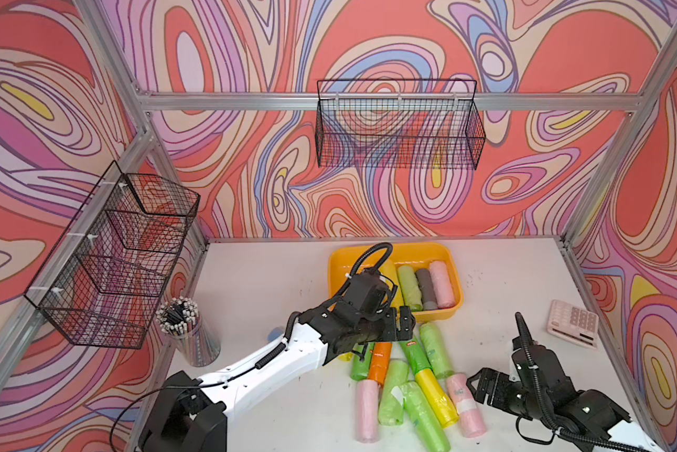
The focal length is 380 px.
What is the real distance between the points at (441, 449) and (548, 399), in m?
0.290
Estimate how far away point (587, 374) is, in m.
0.944
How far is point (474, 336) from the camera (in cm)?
100.9
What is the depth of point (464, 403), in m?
0.851
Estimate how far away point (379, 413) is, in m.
0.834
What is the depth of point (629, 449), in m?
0.503
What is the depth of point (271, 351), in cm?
50.9
